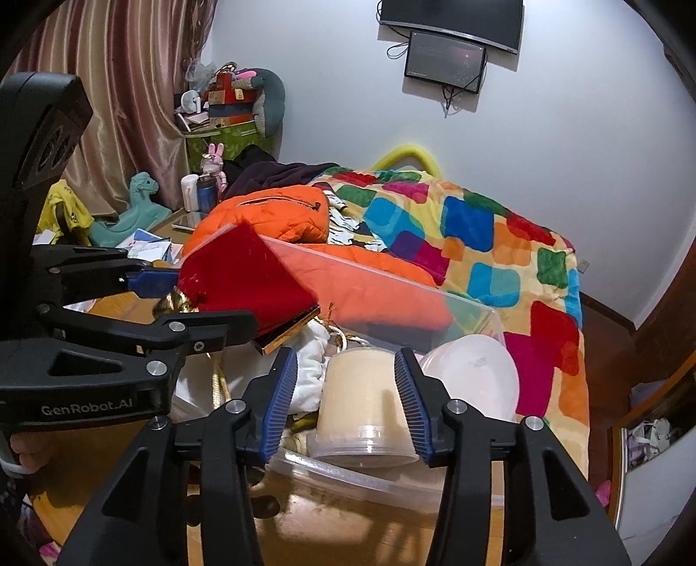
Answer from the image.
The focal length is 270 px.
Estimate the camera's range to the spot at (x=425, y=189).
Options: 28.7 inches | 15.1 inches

28.7 inches

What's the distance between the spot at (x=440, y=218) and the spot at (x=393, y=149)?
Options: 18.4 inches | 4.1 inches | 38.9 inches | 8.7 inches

38.9 inches

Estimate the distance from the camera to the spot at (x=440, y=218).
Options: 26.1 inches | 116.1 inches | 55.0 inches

26.1 inches

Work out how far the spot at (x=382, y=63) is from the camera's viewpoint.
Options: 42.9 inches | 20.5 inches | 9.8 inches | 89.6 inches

42.9 inches

